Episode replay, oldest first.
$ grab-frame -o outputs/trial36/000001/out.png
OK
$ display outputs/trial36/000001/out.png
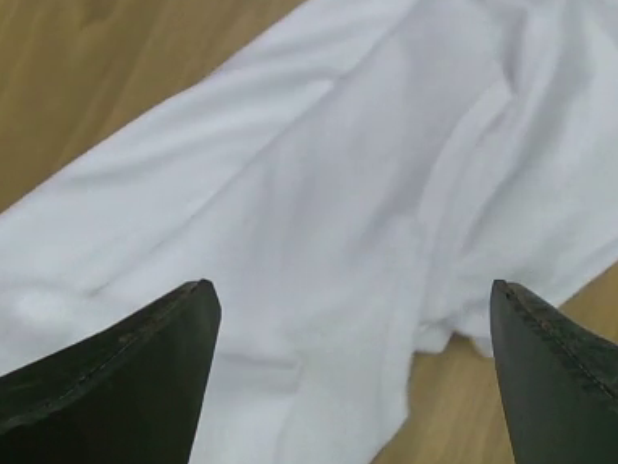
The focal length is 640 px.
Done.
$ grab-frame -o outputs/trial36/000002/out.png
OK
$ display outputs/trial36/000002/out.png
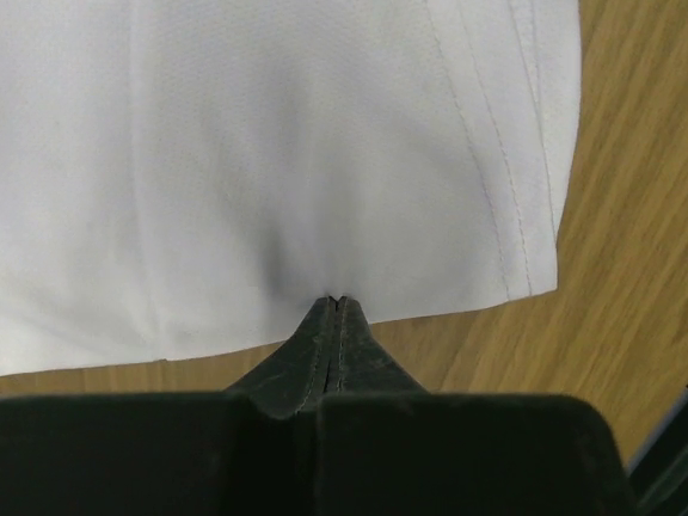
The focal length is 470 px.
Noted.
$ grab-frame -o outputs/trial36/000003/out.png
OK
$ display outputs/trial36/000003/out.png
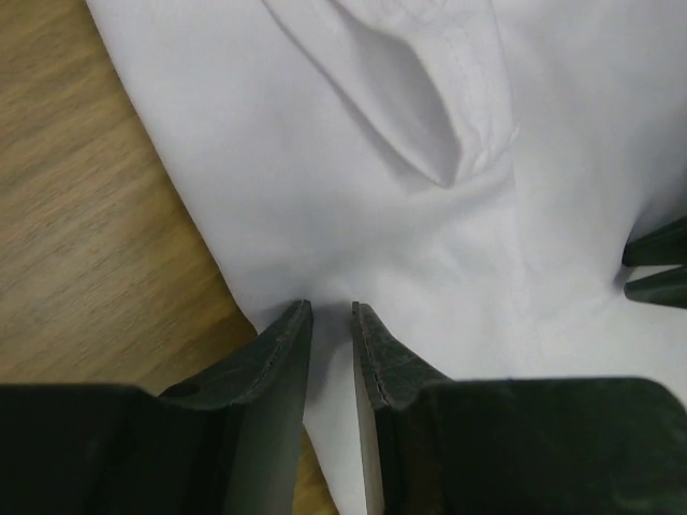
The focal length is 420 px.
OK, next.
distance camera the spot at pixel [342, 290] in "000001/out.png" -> Looks like 30.6cm.
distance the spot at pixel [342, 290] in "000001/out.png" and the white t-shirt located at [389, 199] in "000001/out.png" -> It comes to 4.9cm.
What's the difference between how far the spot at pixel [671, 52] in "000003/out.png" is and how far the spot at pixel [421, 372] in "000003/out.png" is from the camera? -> Looks like 9.5cm.
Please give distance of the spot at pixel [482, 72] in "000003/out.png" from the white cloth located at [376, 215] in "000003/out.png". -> Straight line: 6.2cm.
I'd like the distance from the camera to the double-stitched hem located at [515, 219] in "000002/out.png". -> Its depth is about 13.3cm.
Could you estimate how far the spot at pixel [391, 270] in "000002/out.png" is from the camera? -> Estimated at 14.1cm.
